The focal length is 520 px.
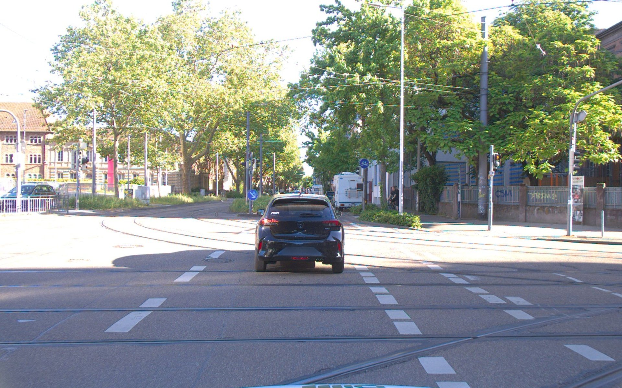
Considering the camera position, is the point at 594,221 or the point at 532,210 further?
the point at 532,210

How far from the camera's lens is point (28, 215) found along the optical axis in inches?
1064

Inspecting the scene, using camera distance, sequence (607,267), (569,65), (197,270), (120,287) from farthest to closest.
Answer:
(569,65) > (607,267) > (197,270) > (120,287)

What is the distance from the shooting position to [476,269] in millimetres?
10446

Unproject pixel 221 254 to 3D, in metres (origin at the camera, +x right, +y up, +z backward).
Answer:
(-2.26, -1.45, -12.48)

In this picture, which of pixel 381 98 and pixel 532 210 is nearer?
pixel 532 210

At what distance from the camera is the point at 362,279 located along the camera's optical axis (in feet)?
30.1

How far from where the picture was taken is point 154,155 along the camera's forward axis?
167ft

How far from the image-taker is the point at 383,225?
2391 centimetres

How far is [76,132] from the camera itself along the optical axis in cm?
3946

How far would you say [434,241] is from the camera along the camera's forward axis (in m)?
16.0

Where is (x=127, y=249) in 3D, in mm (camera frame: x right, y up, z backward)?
(-4821, -1437, -13364)

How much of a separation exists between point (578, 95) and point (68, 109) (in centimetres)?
3310

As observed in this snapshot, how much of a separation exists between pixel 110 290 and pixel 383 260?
5865mm

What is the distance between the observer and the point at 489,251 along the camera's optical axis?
13428 millimetres

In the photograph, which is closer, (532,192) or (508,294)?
(508,294)

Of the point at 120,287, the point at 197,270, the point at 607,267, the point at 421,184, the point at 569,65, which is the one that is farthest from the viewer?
the point at 421,184

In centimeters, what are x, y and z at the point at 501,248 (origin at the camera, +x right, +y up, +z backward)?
(507, -150, -1431)

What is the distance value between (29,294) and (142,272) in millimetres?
2339

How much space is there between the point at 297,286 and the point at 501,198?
2136 cm

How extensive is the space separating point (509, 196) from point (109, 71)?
1175 inches

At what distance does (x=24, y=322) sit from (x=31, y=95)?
129 ft

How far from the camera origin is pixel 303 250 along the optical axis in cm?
894
